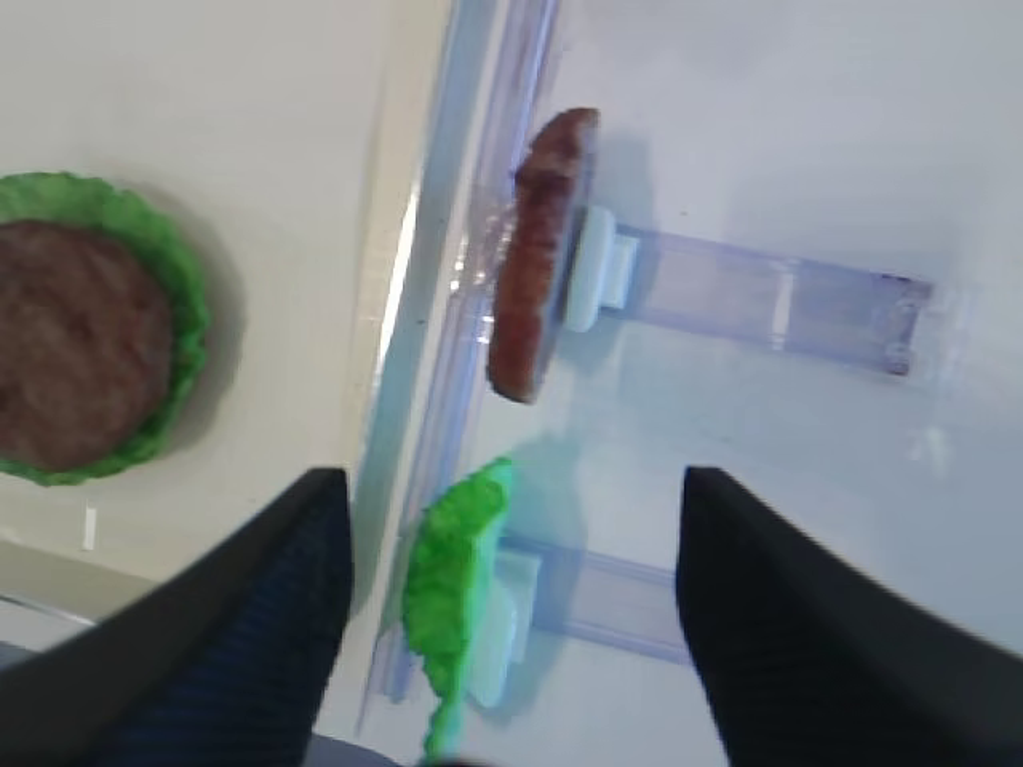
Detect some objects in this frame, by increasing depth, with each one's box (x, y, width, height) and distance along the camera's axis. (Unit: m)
brown burger patty: [488, 109, 111, 294], 0.197 m
brown burger patty: [0, 221, 173, 250], 0.271 m
green lettuce: [0, 173, 209, 313], 0.294 m

